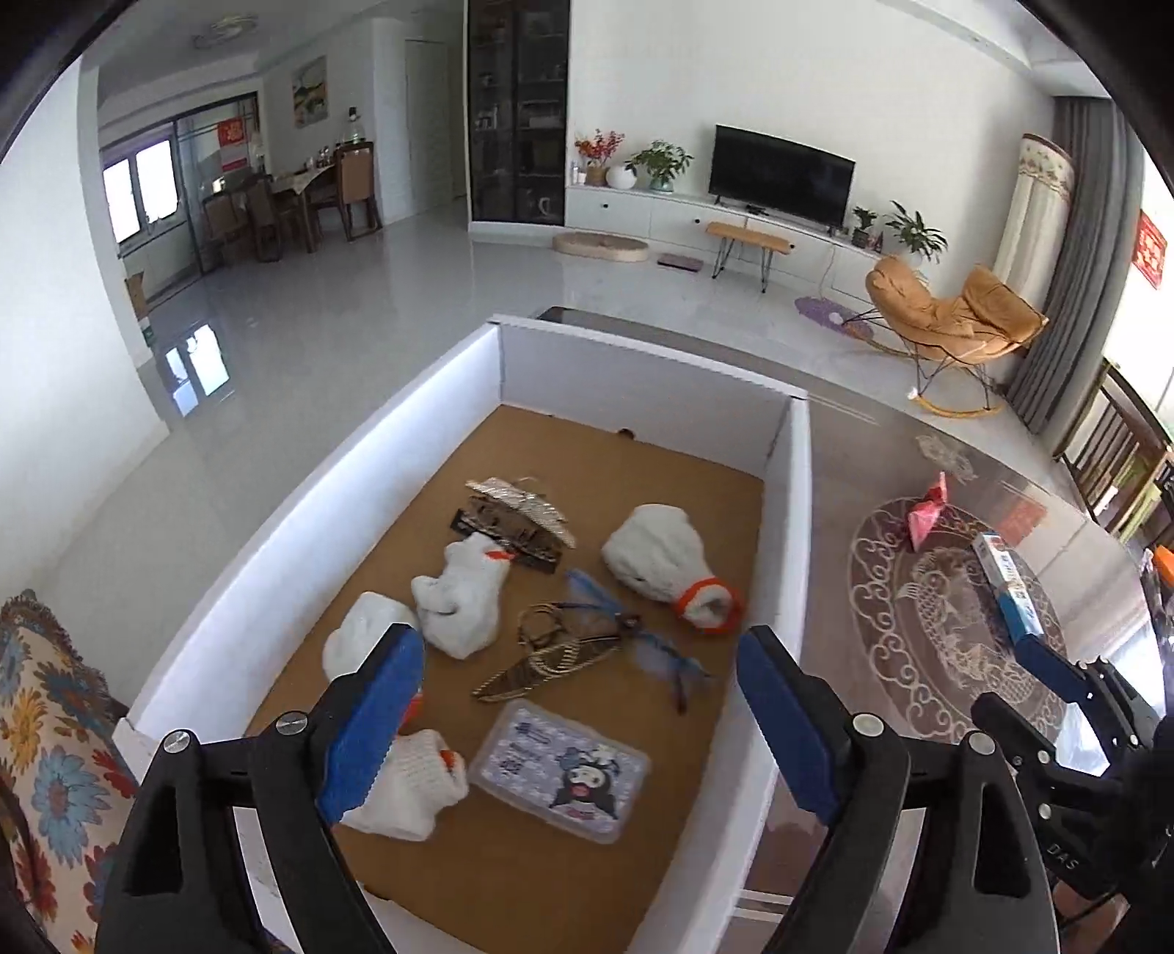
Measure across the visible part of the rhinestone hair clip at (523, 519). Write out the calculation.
Actual span ≈ 8.5 cm
Edges: (472, 494), (573, 544)
Span in the image = √((573 - 472)² + (544 - 494)²) = 113 px
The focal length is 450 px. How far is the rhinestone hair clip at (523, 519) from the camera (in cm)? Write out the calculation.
Distance = focal length · actual span / span in the image = 450 · 8.5 / 113 = 33.8 cm
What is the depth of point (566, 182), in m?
2.49
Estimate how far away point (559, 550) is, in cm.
35.1
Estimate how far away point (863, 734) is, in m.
0.06
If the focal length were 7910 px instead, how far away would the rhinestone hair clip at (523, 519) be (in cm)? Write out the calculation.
Distance = focal length · actual span / span in the image = 7910 · 8.5 / 113 = 595.0 cm
